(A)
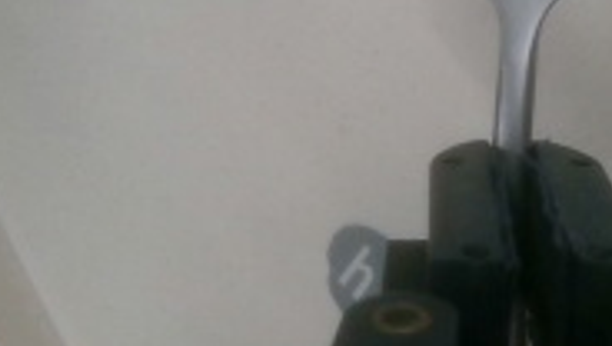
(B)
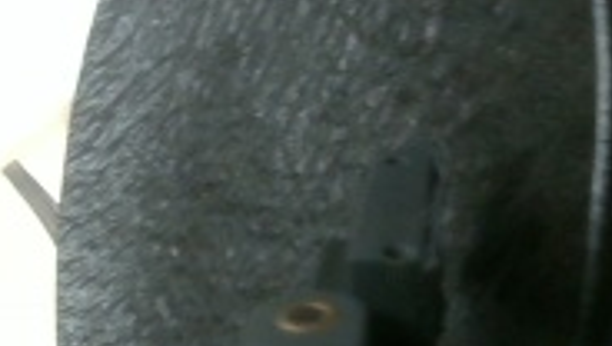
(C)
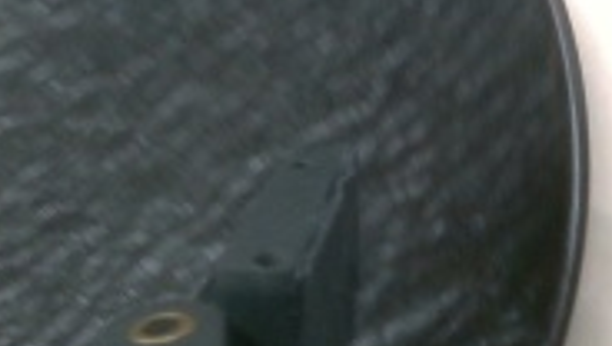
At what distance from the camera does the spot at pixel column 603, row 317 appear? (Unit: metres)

approximately 0.126 m

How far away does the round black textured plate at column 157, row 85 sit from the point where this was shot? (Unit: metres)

approximately 0.179 m

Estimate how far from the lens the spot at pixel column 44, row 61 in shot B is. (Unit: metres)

approximately 0.385 m

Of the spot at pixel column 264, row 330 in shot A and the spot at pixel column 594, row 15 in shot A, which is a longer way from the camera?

the spot at pixel column 264, row 330 in shot A

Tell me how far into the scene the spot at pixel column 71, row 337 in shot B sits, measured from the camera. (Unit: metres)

approximately 0.235 m

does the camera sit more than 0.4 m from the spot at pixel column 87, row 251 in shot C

no

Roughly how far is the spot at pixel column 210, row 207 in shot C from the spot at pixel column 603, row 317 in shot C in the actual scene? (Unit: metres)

approximately 0.089 m

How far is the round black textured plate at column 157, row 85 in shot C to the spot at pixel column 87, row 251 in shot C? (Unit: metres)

approximately 0.042 m

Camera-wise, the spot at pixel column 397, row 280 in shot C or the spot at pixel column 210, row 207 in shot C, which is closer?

the spot at pixel column 397, row 280 in shot C

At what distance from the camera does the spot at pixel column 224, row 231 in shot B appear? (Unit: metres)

approximately 0.185 m

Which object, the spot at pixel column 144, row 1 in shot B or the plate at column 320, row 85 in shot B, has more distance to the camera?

the spot at pixel column 144, row 1 in shot B

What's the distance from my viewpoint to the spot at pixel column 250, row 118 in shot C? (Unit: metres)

approximately 0.168 m

